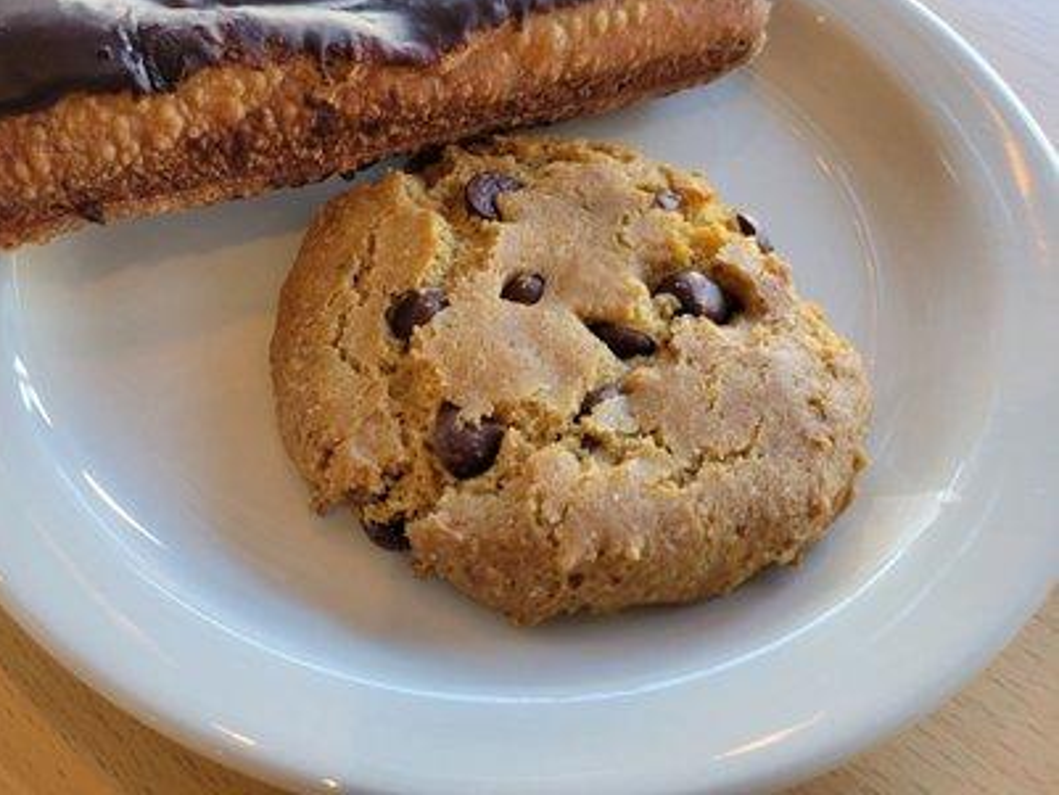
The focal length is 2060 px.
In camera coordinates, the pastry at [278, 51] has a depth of 31.7 centimetres.
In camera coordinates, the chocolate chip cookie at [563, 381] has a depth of 30.3 centimetres.
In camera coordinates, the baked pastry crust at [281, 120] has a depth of 32.2 centimetres.
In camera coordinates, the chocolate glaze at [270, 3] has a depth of 32.4 centimetres.
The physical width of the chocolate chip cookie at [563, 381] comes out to 9.0 centimetres.
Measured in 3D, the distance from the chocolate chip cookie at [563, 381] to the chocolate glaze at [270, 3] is 7.6 centimetres.
